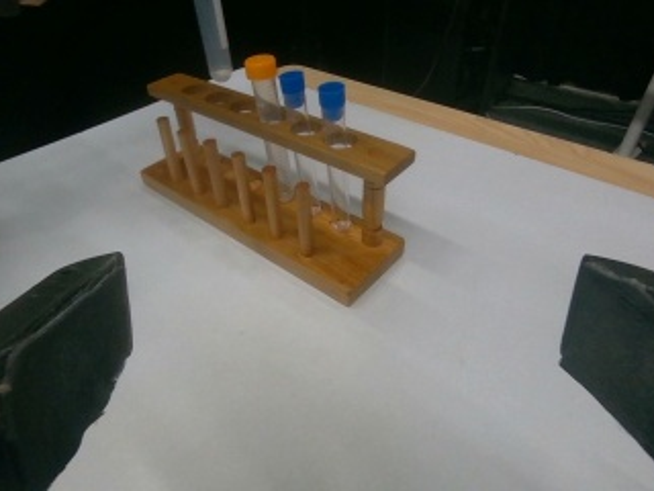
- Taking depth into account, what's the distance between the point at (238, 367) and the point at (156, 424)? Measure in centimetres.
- ~5.3 centimeters
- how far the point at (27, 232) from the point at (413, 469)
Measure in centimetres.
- ~34.6 centimeters
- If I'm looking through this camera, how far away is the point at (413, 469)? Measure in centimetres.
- ~21.5 centimeters
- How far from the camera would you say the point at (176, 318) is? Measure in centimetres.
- ~28.6 centimeters
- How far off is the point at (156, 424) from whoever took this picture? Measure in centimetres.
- ~23.1 centimeters
